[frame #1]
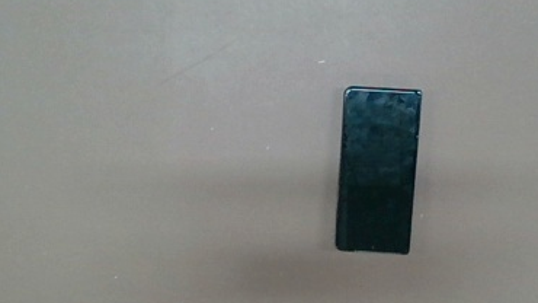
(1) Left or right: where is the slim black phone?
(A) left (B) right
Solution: (B) right
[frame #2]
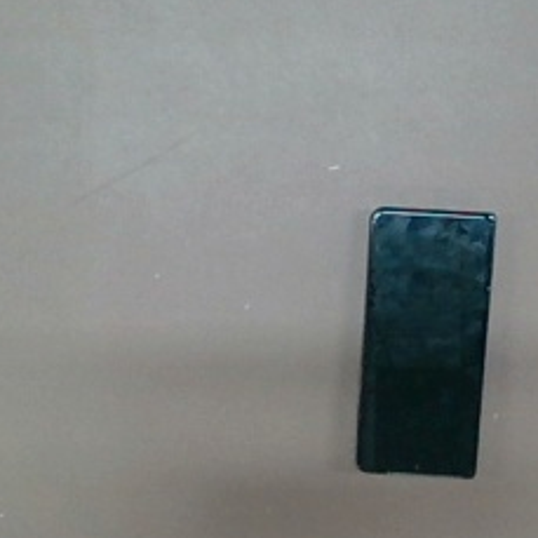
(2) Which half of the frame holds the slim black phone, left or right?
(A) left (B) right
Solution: (B) right
